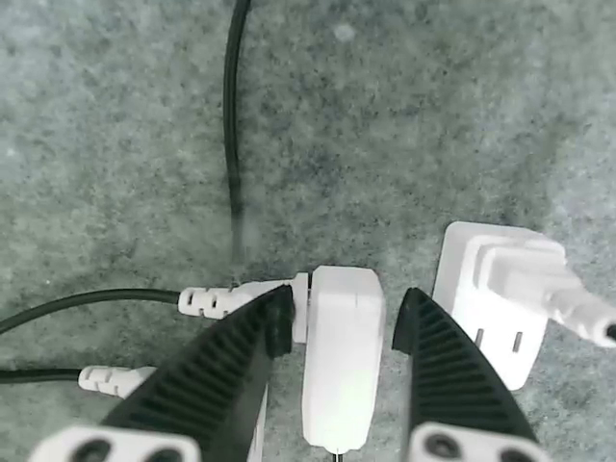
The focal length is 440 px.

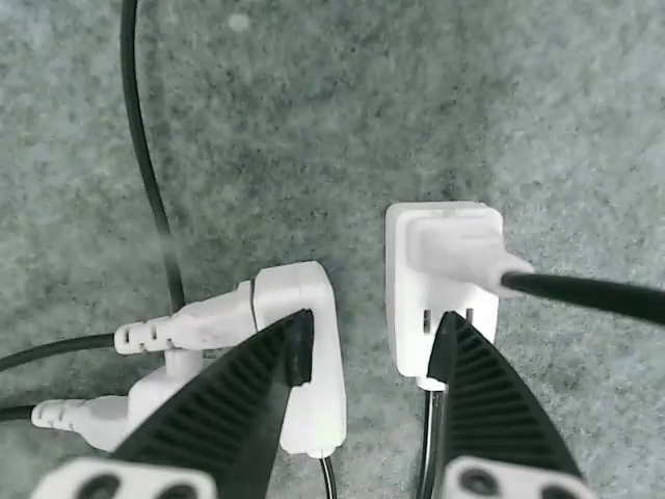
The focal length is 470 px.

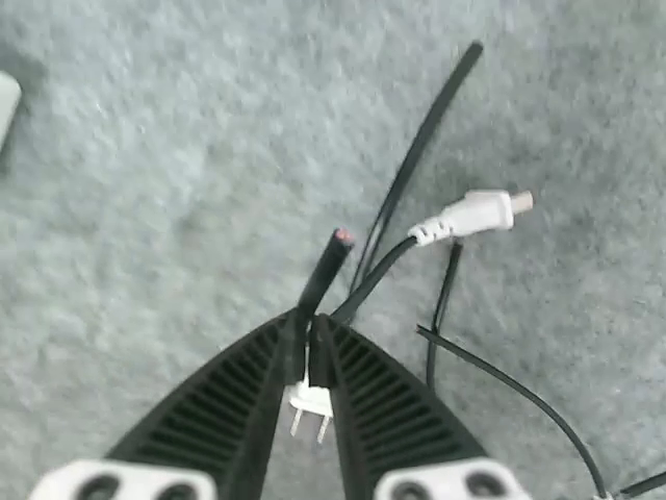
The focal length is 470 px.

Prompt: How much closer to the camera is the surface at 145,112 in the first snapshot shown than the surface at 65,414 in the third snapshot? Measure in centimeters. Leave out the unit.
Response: 9.4

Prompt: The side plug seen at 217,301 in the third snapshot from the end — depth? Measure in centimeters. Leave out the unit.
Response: 13.3

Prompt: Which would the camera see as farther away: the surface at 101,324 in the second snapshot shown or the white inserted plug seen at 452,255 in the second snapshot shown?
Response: surface at 101,324 in the second snapshot shown

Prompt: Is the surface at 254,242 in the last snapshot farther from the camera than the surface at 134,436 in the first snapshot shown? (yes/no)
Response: yes

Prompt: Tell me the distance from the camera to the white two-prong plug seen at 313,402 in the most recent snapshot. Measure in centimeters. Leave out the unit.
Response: 22.0

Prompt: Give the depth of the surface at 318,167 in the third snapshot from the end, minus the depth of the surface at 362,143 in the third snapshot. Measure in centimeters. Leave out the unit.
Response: -7.2

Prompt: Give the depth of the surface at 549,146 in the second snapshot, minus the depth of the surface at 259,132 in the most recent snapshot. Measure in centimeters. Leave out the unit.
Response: -5.9

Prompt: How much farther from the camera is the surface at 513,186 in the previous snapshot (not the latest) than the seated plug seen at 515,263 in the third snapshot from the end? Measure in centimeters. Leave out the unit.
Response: 2.8

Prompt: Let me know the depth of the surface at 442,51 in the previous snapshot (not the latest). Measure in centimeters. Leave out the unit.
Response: 12.7

